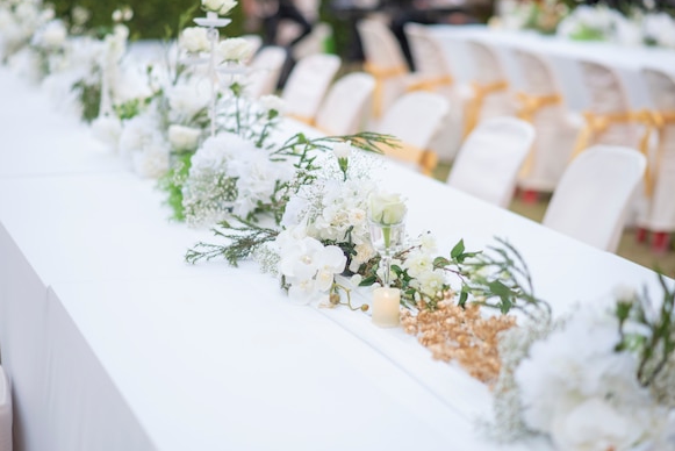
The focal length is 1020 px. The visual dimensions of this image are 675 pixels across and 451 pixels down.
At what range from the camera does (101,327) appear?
1.94 metres

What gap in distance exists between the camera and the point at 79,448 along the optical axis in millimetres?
1890

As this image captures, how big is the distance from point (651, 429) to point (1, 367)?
153cm

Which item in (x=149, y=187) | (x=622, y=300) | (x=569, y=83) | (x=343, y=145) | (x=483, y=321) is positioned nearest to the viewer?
(x=622, y=300)

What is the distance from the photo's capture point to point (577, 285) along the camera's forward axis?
222 cm

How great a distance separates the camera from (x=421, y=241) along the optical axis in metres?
2.13

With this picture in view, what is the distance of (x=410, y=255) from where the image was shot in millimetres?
2061

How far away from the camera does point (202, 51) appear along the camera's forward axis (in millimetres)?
2980

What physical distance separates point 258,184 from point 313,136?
1517 millimetres

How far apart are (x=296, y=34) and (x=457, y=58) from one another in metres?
4.00

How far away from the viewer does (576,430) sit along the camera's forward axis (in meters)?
1.38

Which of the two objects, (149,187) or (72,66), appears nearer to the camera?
(149,187)

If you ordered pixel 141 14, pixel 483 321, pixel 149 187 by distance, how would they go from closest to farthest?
pixel 483 321 → pixel 149 187 → pixel 141 14

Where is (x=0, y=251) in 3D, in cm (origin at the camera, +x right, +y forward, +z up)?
(-88, 264, -7)

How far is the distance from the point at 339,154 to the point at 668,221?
3400mm

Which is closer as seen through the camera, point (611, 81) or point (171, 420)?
point (171, 420)

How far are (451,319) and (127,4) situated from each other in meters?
7.94

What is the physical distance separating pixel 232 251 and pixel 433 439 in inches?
37.1

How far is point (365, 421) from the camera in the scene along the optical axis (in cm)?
158

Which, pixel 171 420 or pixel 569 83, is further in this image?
pixel 569 83

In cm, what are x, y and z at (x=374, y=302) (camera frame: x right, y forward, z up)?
(7, 197, -15)

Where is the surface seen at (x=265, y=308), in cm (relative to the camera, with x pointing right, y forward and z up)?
(-15, 205, -17)

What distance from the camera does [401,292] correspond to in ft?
6.72
